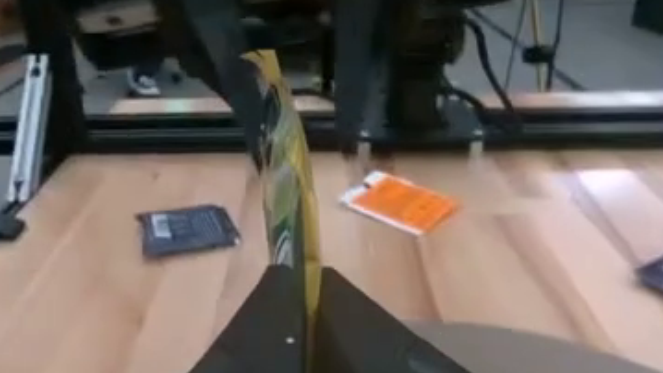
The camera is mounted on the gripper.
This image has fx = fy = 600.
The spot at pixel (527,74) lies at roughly 126.3 cm from the camera.
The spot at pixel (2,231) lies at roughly 44.4 cm from the camera.
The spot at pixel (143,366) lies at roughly 32.9 cm from the camera.
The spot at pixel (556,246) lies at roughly 45.7 cm from the camera.
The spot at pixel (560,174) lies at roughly 56.8 cm from the camera.
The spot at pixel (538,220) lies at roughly 49.3 cm from the camera.
